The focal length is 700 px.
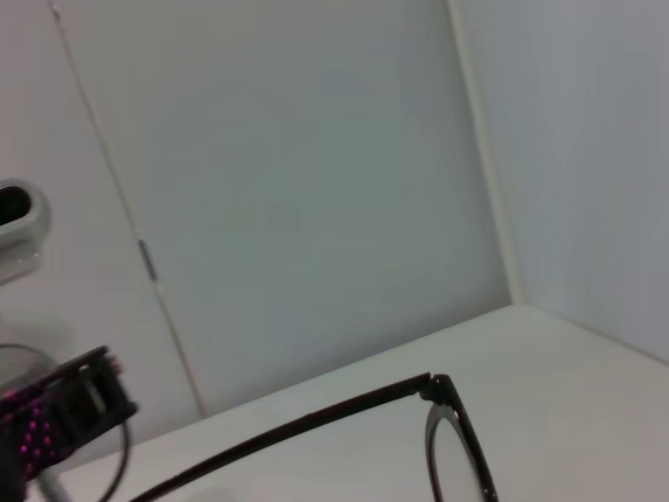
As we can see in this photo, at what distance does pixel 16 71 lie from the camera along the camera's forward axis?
63.0 centimetres

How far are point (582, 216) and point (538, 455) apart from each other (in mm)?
245

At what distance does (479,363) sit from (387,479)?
7.91 inches

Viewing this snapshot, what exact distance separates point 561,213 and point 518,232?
97 mm

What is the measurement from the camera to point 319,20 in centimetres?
70.6

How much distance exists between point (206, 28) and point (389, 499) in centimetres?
45.3

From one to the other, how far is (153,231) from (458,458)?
35.8 cm

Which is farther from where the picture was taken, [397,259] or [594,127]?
[397,259]

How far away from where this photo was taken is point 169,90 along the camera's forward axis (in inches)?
26.56

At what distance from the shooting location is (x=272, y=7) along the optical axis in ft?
2.26

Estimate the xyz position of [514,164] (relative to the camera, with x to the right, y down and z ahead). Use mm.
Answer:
(194, -94, 768)

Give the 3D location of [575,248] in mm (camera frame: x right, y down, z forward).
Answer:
(243, -3, 720)

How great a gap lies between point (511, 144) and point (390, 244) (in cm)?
16.9

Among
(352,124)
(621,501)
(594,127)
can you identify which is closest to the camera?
(621,501)

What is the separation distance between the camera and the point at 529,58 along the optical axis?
677 mm

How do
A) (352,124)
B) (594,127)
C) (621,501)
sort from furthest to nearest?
(352,124)
(594,127)
(621,501)

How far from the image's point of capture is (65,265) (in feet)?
2.24

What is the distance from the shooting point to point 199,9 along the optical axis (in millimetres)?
668

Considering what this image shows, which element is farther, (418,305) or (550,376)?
(418,305)

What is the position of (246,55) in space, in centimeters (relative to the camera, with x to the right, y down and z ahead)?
(-8.5, -19.1, 69.1)

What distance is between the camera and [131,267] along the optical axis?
70.2 cm

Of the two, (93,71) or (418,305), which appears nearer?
(93,71)

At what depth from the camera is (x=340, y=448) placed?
64.1 cm
